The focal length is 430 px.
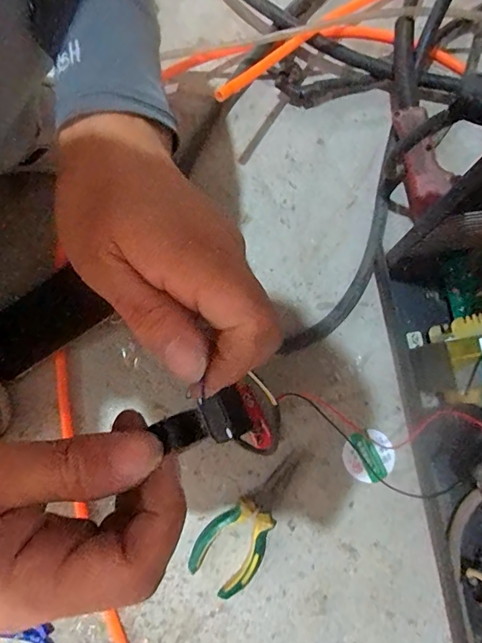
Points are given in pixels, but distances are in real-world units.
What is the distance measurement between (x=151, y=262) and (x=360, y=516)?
381 mm

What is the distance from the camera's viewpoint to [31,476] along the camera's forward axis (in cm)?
16.7

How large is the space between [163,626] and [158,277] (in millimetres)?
407

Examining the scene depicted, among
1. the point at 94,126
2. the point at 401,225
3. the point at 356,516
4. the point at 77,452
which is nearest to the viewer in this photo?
the point at 77,452

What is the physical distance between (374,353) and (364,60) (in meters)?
0.35

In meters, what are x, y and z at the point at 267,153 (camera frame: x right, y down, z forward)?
(0.032, -0.198, 0.509)

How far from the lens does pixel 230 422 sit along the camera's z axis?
0.42 meters

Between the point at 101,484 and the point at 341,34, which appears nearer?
the point at 101,484

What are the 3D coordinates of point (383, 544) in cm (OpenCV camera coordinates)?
(14.4, 22.6, 43.9)

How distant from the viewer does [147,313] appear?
7.36 inches

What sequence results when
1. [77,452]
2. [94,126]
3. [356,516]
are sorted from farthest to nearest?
[356,516] > [94,126] > [77,452]

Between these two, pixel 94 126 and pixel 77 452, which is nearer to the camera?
pixel 77 452

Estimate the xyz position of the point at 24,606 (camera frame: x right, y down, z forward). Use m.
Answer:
(-0.074, 0.097, 0.148)

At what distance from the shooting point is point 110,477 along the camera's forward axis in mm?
174

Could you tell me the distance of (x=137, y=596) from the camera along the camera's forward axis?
155mm

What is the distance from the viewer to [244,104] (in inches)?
20.89

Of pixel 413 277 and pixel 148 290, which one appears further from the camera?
pixel 413 277

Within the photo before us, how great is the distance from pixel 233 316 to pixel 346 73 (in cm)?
47.9

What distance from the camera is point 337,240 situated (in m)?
0.50

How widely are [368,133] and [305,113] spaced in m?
0.08

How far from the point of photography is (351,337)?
1.572 feet

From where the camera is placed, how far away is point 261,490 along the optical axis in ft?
1.48

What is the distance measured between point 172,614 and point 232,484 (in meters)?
0.14
